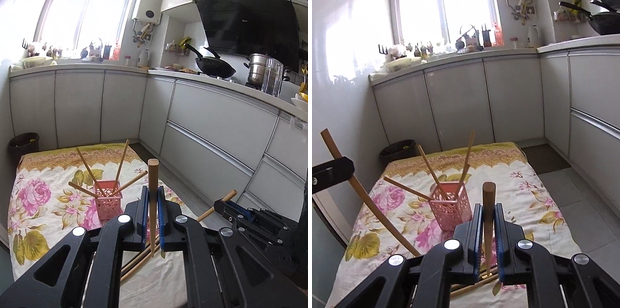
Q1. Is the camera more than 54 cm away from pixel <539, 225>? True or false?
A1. False

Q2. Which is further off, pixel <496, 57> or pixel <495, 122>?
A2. Pixel <495, 122>

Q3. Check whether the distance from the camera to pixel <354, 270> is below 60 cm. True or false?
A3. True

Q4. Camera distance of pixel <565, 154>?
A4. 106.2 cm

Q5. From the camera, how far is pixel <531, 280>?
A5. 5.6 cm

